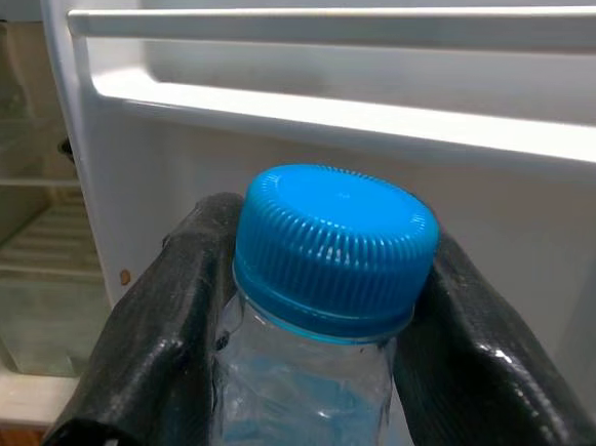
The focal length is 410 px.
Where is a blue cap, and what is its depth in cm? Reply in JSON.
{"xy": [335, 251], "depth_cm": 5.8}
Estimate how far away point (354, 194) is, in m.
0.071
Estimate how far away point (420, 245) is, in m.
0.063
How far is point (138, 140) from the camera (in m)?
0.301
